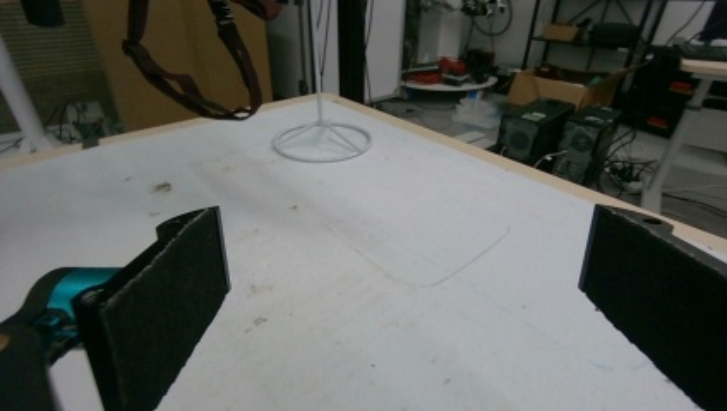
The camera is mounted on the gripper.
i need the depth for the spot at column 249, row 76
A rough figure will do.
Maybe 27 centimetres.

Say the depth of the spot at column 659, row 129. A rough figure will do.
Around 232 centimetres.

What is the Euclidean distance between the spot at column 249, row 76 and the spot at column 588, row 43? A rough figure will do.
295 centimetres or so.

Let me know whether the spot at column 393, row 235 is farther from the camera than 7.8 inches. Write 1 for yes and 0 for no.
1

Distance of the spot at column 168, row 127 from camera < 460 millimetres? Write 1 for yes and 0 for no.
0

